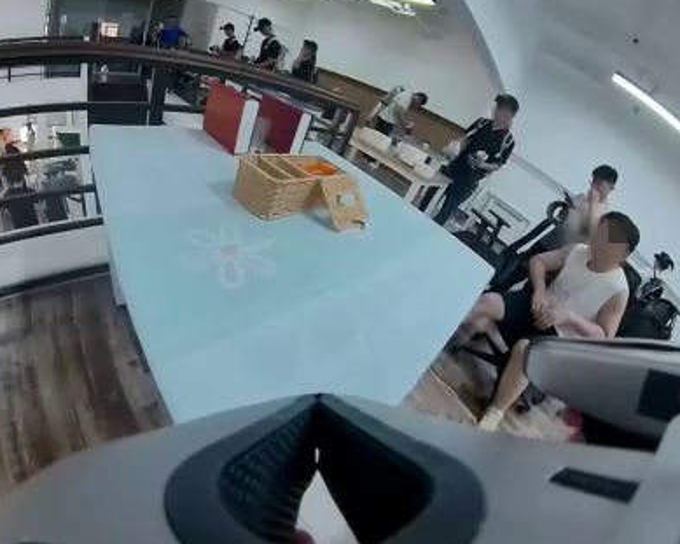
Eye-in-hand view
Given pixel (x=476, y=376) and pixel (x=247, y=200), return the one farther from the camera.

Pixel (x=476, y=376).

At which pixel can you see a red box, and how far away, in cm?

(x=250, y=121), 68.1 centimetres

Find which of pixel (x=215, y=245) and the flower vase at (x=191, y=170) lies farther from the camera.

The camera can't see the flower vase from here.

